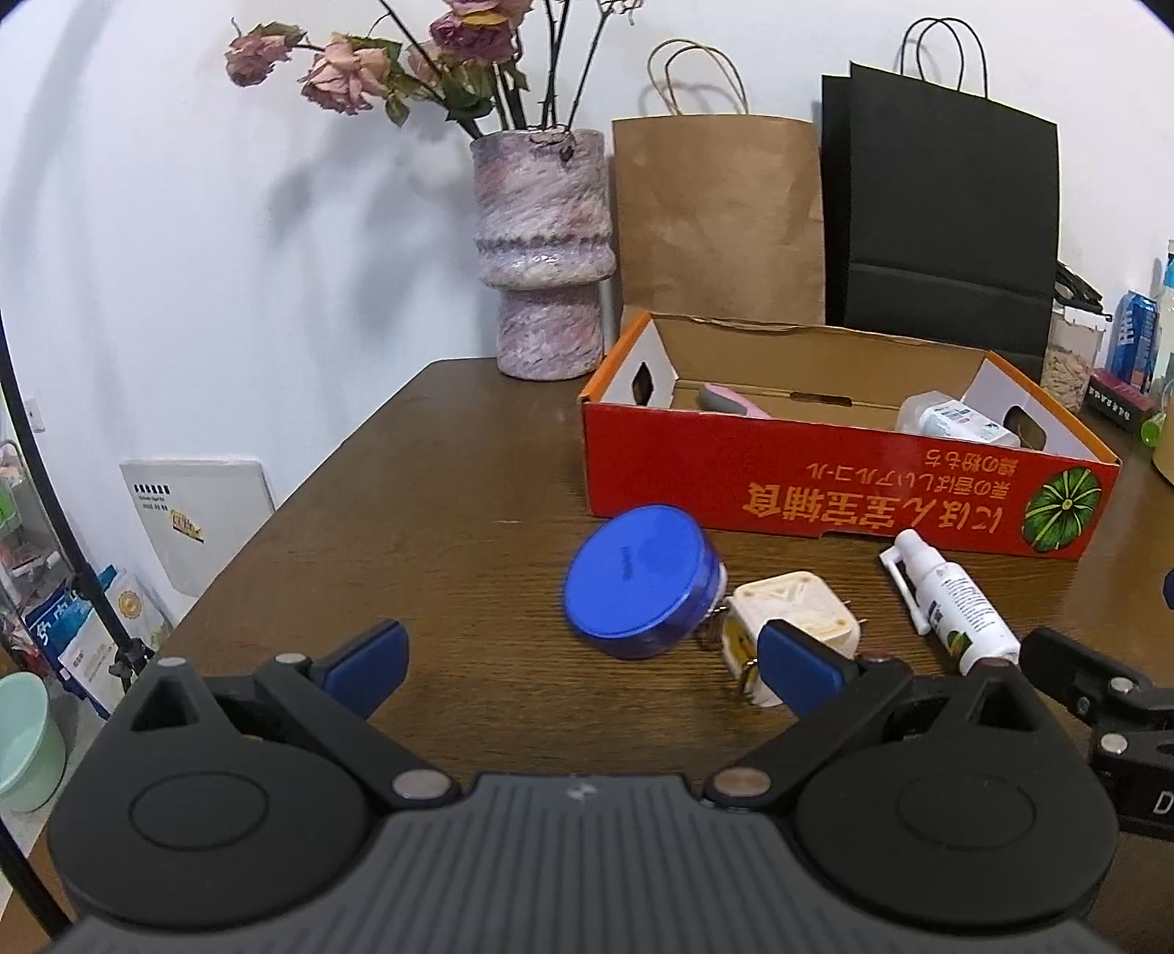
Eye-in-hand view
Depth-wise, of the brown paper bag located at (723, 221) and the white container located at (954, 422), the nearer is the white container.
The blue-lidded jar located at (637, 580) is at a depth of twenty-one centimetres.
From the look of it, the red cardboard box located at (843, 485) is twenty-five centimetres from the camera.
Comparing how far the cream square block located at (801, 597) and the black paper bag located at (946, 212) are from the camera, the nearer is the cream square block.
Of the pink marbled vase located at (543, 257) and the white spray bottle located at (946, 613), the shallower in depth is the white spray bottle.
